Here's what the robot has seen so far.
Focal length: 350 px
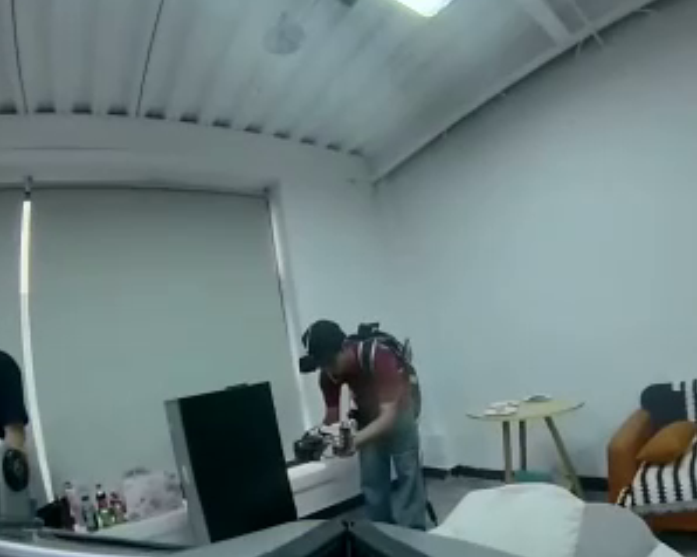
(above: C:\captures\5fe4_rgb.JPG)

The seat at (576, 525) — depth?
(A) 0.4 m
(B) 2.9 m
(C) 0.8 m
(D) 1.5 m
C

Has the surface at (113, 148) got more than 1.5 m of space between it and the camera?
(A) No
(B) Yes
B

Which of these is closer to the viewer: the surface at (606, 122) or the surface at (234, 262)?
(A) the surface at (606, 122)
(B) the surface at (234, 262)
A

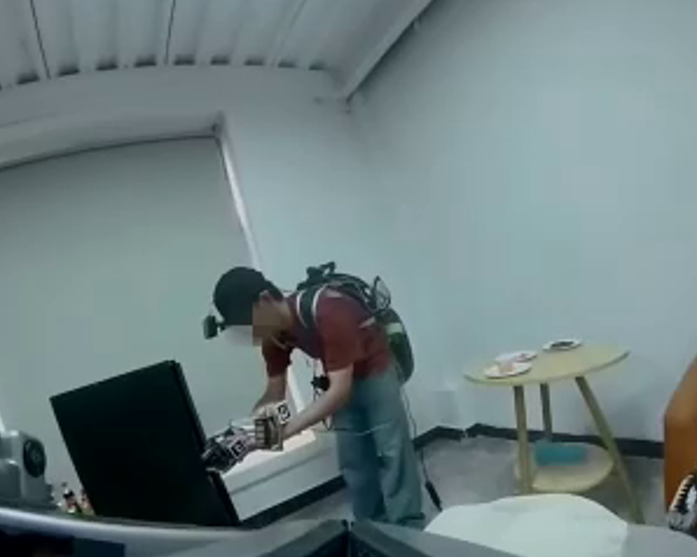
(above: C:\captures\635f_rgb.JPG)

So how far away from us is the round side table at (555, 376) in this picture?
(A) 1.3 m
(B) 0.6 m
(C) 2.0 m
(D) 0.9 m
D

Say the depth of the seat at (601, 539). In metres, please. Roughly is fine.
0.5 m.

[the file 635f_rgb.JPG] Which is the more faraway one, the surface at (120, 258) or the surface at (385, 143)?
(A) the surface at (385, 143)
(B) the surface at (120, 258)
A

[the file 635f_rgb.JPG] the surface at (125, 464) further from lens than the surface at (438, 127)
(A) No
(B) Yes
A

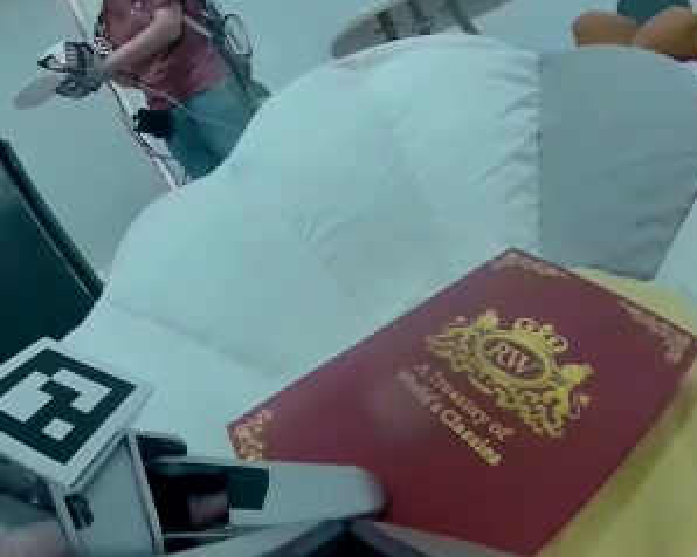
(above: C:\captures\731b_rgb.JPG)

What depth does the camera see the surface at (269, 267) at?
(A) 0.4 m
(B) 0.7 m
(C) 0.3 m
A

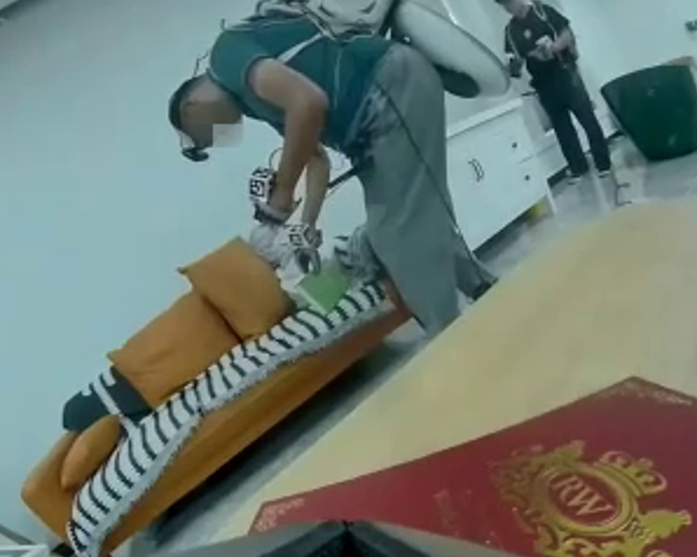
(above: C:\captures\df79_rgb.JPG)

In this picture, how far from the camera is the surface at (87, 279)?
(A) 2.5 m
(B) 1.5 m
B

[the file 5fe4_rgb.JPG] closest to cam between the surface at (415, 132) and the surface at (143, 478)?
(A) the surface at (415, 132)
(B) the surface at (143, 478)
B

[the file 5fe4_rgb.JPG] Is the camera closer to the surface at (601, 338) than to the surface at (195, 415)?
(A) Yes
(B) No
B

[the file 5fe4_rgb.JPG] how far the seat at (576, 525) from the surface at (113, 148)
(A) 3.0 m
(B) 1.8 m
A

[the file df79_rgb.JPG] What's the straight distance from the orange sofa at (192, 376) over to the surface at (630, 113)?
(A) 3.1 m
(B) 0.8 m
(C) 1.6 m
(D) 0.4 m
A

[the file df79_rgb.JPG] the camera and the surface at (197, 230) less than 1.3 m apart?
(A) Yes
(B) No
B

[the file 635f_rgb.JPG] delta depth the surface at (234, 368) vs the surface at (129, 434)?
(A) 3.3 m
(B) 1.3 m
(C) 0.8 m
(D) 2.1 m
B

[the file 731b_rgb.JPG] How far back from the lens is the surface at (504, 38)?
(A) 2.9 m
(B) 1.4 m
B

